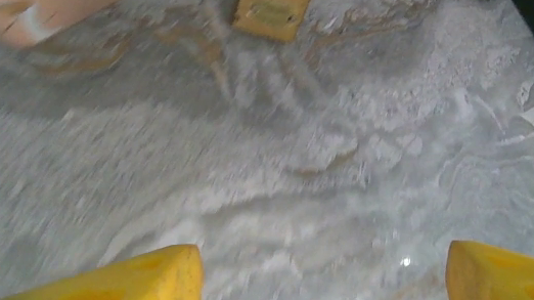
**Horizontally, is the gripper on the left of the brass padlock near (272, 8)?
1. No
2. Yes**
1.

**In the image, which vertical direction moves the gripper toward the brass padlock near (272, 8)?
1. up
2. down**
1.

